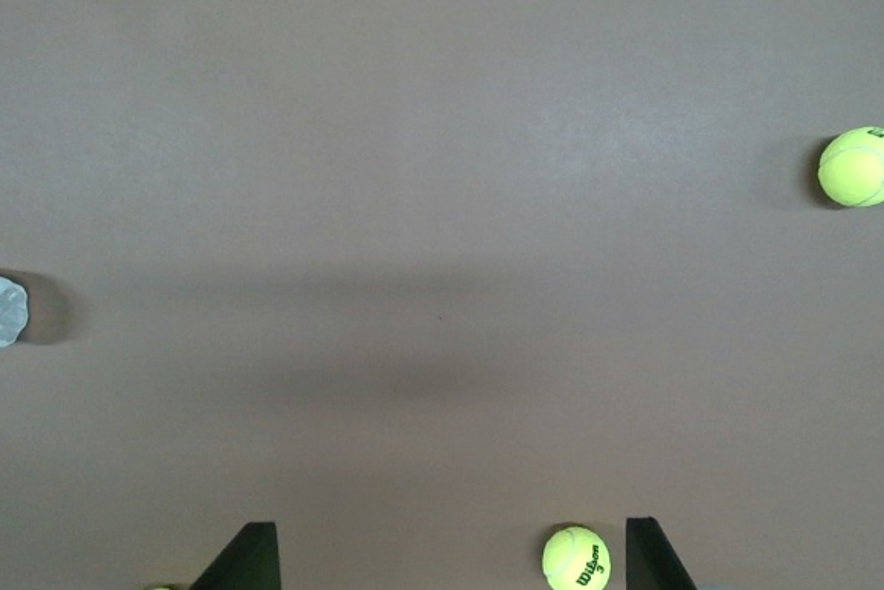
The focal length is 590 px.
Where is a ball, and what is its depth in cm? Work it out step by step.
Location: (863, 168)
Edge pixels: (864, 127), (864, 205)
Size in pixels = 205 - 127 = 78 px
True size ≈ 6.4 cm
Depth = focal length · true size / size in pixels = 590 · 6.4 / 78 = 48.4 cm
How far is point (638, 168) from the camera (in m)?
0.54
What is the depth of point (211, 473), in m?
0.63
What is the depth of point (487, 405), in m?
0.60
